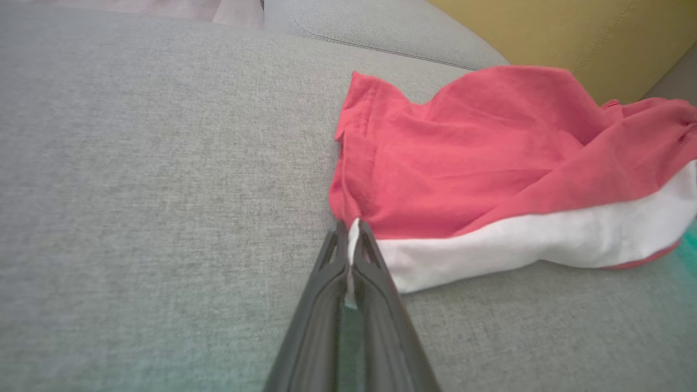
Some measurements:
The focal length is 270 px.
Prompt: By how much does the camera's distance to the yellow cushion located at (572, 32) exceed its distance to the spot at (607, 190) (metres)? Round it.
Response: 0.41

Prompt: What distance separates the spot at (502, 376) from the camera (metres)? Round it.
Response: 0.09

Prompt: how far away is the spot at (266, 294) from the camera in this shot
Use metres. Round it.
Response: 0.09

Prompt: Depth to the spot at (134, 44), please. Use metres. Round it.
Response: 0.17

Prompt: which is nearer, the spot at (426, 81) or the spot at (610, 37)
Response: spot at (426, 81)

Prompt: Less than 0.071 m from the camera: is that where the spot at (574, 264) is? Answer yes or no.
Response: no

